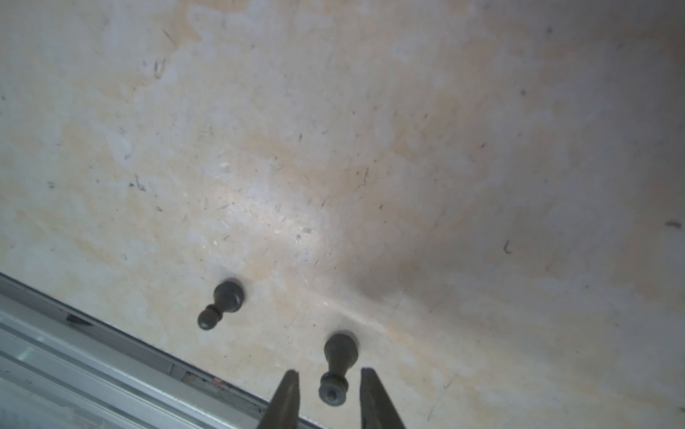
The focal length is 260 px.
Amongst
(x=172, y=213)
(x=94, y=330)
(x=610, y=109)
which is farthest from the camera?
(x=94, y=330)

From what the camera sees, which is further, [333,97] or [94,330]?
[94,330]

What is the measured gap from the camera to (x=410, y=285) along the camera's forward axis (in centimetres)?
11.4

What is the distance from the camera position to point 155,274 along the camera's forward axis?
13.3 cm

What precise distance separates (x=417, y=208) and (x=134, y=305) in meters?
0.16

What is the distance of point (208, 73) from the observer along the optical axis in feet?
0.32

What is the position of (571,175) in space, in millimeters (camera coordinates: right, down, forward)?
(79, -12, 93)

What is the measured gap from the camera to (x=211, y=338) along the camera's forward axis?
0.14 metres

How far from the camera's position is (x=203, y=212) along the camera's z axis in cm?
11.7

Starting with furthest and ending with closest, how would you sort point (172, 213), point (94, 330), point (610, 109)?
point (94, 330), point (172, 213), point (610, 109)

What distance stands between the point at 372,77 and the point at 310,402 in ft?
0.52

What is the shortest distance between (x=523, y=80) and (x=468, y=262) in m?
0.06

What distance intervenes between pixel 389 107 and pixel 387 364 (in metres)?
0.11

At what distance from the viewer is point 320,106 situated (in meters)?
0.10

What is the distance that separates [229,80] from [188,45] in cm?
1.9

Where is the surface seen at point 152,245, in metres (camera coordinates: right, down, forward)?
(-0.098, 0.015, 0.127)

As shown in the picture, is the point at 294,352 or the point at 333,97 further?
the point at 294,352

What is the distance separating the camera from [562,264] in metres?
0.10

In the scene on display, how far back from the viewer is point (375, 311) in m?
0.12

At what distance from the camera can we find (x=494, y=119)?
0.298 ft

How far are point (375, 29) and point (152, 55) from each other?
86 millimetres

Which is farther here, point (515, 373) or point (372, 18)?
point (515, 373)

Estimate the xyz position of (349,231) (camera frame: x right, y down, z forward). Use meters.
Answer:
(0.003, 0.007, 0.110)
